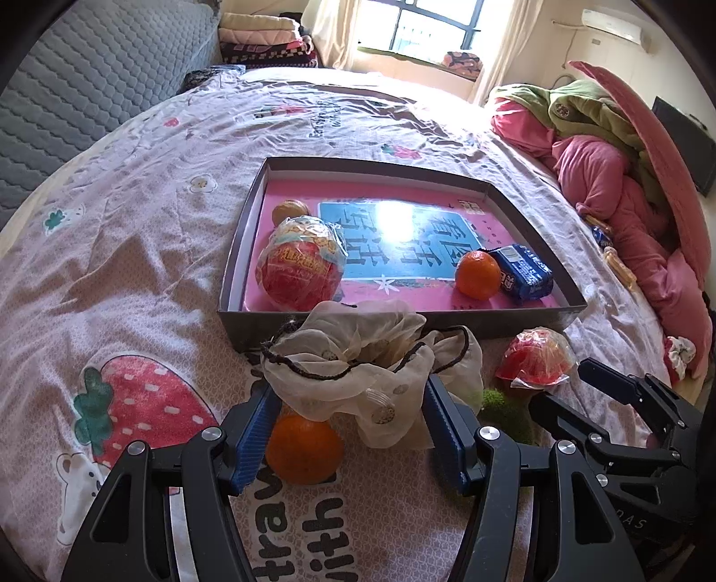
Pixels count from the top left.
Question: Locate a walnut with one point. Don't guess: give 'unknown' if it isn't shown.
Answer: (290, 210)

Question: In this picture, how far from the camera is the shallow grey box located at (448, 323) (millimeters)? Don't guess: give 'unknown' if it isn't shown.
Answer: 167 millimeters

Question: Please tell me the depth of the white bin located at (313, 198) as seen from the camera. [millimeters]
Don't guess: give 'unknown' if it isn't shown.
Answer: unknown

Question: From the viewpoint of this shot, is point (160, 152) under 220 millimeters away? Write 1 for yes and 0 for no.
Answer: 0

